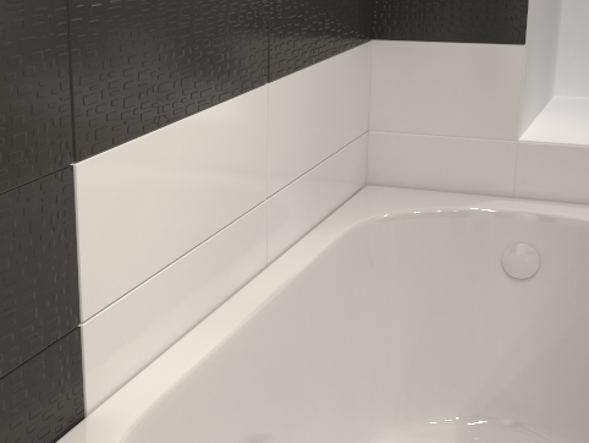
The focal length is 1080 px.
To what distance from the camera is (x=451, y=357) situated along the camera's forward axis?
3.29 meters

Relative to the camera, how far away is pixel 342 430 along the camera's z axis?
296cm

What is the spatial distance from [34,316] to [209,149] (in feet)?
2.31

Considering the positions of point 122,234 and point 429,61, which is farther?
point 429,61

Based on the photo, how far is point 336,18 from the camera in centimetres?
300

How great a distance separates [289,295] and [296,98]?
0.52 m

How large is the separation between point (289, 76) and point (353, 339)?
2.60 feet

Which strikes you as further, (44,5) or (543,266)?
(543,266)

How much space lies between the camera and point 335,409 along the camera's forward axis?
2902 millimetres

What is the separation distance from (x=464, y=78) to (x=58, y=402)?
6.30 ft

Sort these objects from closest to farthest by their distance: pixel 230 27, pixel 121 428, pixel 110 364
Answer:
pixel 121 428 < pixel 110 364 < pixel 230 27

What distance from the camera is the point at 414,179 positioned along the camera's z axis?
3433 mm

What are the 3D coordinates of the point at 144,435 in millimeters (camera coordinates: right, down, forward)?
(-262, 374, 1877)

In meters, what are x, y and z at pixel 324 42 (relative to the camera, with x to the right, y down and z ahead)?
(0.08, -0.48, 2.92)

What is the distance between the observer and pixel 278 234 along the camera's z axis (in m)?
2.73

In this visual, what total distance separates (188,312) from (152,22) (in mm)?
625

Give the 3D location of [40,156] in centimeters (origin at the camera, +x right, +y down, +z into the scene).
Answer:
(-39, -10, 164)

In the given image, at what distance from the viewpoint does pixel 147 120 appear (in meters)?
1.97

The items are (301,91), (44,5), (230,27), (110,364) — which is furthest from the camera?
(301,91)

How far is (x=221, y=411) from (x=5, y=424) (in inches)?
25.7

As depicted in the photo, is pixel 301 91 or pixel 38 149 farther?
pixel 301 91

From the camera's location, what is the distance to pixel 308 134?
9.44 feet

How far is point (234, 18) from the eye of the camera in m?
2.31
